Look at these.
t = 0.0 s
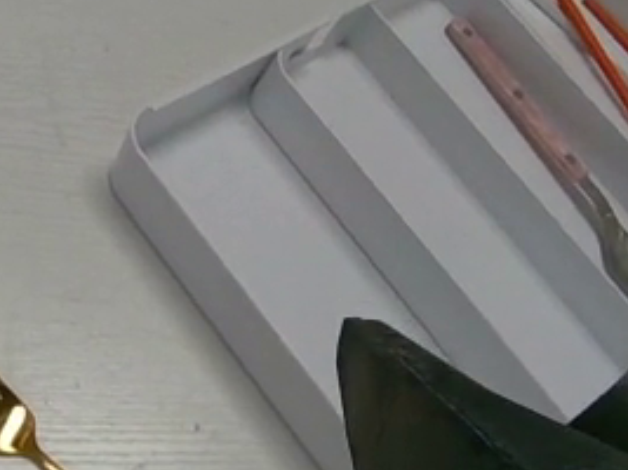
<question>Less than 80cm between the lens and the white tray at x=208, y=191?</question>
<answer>Yep.</answer>
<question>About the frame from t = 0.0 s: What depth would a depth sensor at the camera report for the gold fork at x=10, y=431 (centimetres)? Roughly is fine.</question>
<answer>Depth: 36cm.</answer>
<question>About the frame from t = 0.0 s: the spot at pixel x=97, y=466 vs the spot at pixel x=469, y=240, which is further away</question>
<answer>The spot at pixel x=469, y=240, it's more distant.</answer>
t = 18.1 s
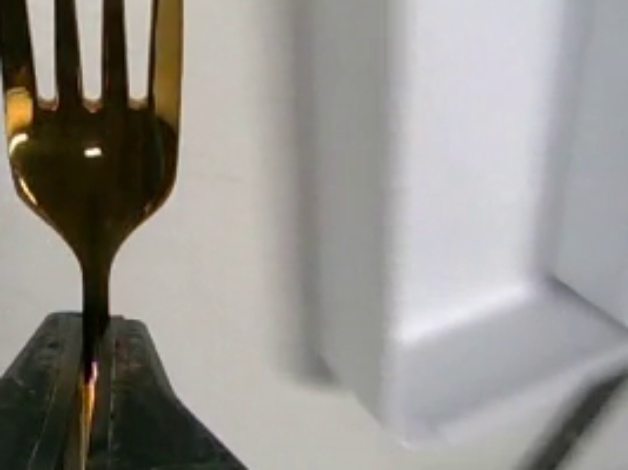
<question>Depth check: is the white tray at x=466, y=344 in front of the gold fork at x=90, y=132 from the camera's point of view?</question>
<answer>Nope.</answer>
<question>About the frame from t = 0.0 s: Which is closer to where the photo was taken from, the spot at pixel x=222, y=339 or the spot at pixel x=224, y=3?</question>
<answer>The nearer one is the spot at pixel x=222, y=339.</answer>
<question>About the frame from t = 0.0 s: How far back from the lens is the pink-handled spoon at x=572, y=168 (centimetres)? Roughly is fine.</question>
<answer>Roughly 54cm from the viewpoint.</answer>
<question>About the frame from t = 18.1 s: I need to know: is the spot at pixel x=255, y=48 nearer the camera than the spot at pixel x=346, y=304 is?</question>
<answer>Yep.</answer>
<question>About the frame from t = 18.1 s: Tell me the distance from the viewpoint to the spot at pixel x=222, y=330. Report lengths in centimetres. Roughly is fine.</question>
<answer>It's roughly 28cm from the lens.</answer>
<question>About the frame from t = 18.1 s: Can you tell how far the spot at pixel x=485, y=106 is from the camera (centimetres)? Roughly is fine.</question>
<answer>Approximately 29cm.</answer>
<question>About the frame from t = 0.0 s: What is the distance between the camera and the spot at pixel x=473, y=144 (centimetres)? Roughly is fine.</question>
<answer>About 50cm.</answer>
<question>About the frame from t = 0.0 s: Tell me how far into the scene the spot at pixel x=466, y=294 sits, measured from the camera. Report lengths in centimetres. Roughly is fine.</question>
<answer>The depth is 44cm.</answer>
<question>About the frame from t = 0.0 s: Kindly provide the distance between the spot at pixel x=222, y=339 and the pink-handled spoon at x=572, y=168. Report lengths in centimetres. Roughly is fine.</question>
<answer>Roughly 23cm.</answer>
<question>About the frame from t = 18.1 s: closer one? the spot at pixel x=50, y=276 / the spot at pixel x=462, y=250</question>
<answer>The closer one is the spot at pixel x=50, y=276.</answer>
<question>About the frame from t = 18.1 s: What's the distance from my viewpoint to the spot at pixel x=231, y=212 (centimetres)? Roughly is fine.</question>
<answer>26cm, roughly.</answer>
